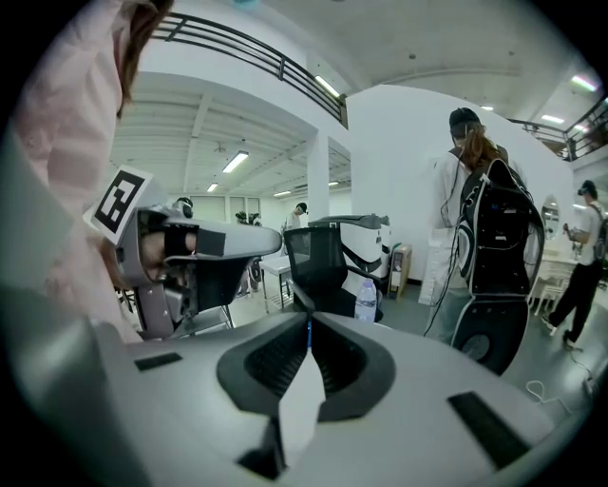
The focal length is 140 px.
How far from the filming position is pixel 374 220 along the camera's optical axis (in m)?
1.226

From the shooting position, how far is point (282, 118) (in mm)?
1459

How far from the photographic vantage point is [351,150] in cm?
234.7

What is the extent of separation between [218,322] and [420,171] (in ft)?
10.076

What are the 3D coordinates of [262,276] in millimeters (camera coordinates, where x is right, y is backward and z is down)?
(-633, -1824, 463)

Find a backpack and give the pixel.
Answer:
(484, 267)

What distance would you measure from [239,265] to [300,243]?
2.966ft

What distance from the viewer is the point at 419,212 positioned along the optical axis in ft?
5.802

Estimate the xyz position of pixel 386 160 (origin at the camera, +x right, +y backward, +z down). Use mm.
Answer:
(1228, -1969, -1314)

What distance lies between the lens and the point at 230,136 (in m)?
1.925

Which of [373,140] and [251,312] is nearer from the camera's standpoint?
[251,312]

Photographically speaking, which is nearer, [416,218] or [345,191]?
[416,218]

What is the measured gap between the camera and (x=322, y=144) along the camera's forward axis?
1.788 meters

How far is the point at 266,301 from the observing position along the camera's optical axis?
6.208 ft

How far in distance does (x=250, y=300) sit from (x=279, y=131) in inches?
113.11

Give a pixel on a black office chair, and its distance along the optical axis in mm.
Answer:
[328, 277], 1083 mm

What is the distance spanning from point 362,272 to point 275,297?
1567mm

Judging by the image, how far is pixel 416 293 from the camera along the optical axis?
1.675 meters

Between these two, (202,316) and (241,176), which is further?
(241,176)
